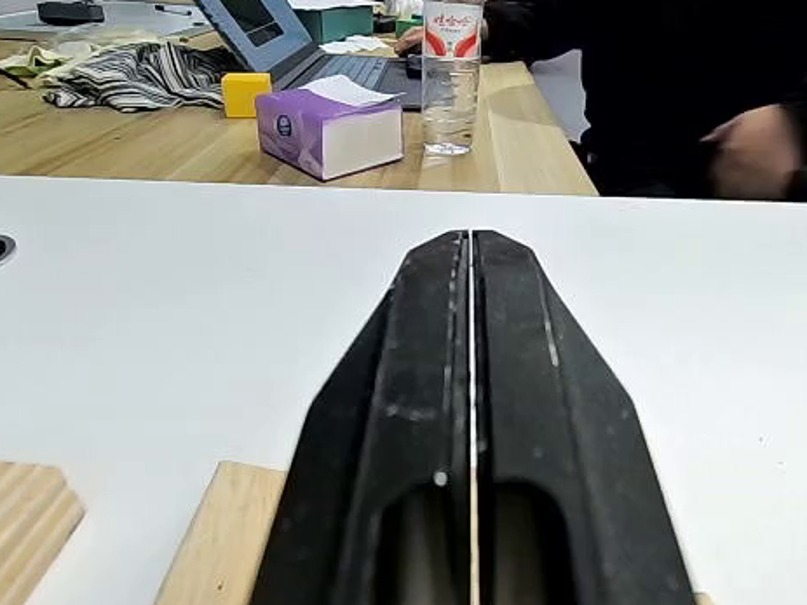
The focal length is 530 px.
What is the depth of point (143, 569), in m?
0.177
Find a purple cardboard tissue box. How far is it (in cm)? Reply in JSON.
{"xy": [333, 128], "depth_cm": 48.0}
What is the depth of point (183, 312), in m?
0.301
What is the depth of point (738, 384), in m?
0.283
